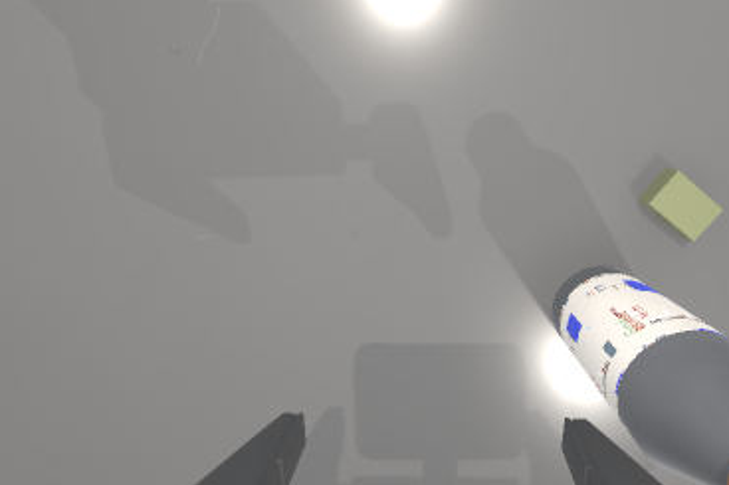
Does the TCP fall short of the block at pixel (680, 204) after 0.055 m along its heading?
yes
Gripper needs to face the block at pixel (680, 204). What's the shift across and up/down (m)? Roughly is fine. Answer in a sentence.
That's 0.13 m right and 0.07 m up.
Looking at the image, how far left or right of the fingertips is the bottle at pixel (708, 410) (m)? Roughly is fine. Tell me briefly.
Something like 0.09 m right.
